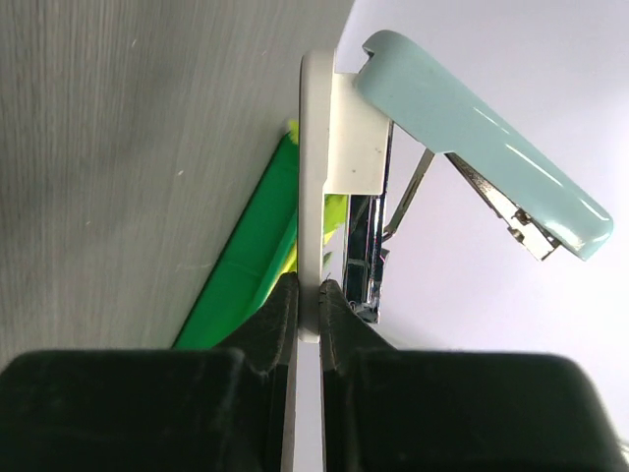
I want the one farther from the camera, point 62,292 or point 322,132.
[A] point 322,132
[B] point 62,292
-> [B] point 62,292
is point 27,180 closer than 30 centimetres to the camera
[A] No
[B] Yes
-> [B] Yes
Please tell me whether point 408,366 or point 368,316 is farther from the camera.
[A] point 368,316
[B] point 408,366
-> [A] point 368,316
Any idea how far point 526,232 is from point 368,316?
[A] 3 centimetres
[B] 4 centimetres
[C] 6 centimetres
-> [C] 6 centimetres
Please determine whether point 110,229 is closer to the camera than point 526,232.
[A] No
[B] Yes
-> [A] No
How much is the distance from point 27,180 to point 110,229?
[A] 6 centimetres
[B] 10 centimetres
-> [A] 6 centimetres
